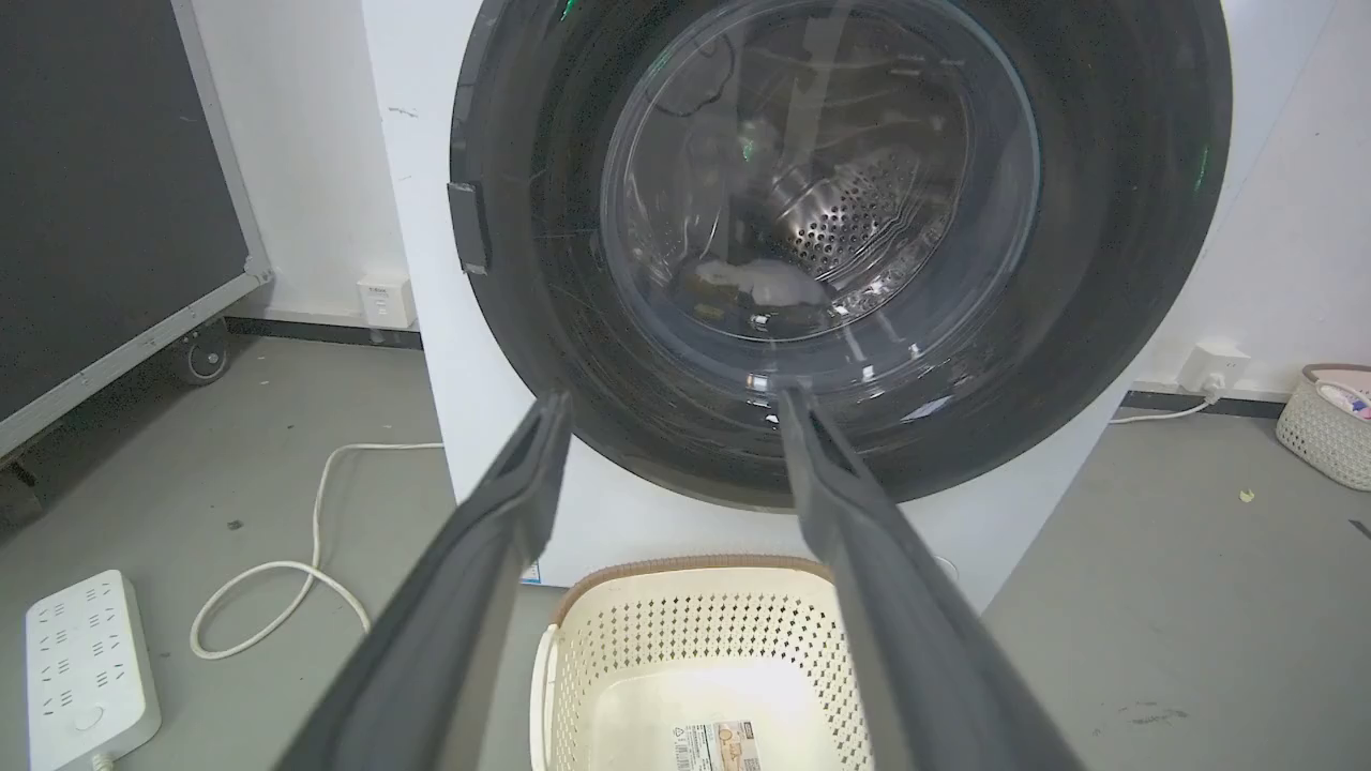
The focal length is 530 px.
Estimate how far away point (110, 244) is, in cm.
71.5
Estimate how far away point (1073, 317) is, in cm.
35.5
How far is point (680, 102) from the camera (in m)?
0.360
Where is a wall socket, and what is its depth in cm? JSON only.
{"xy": [386, 300], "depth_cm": 103.7}
